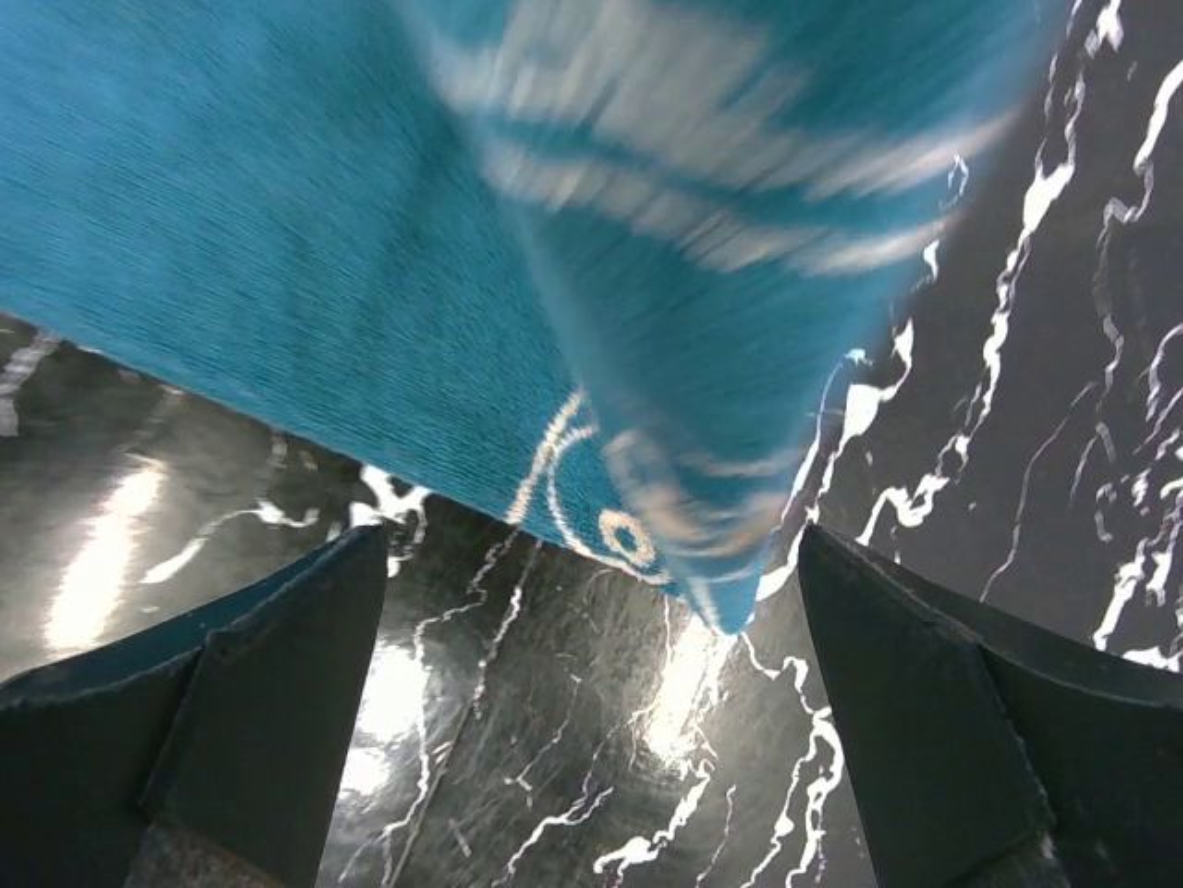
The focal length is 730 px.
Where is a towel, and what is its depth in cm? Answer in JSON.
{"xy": [551, 258], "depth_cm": 21.9}
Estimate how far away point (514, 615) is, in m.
0.236
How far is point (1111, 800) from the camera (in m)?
0.060
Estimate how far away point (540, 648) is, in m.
0.239
